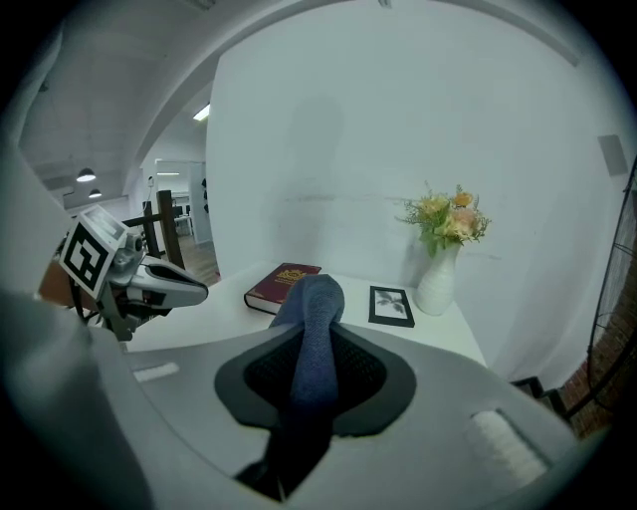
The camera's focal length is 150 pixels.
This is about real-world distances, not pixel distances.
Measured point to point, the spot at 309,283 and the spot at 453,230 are 320mm apart.
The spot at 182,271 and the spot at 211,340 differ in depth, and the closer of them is the spot at 182,271.
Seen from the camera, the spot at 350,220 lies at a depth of 496mm.
